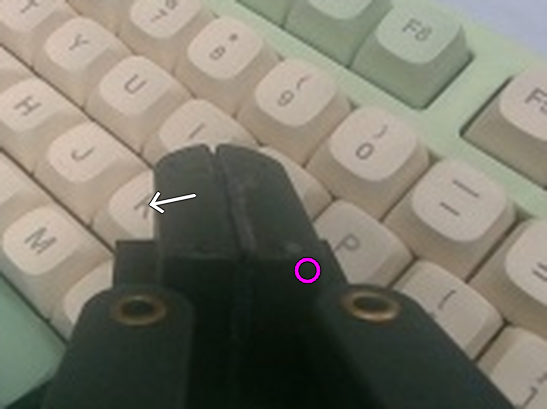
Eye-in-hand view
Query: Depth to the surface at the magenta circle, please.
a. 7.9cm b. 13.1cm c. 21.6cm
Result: a
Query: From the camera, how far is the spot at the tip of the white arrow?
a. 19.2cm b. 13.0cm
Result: b
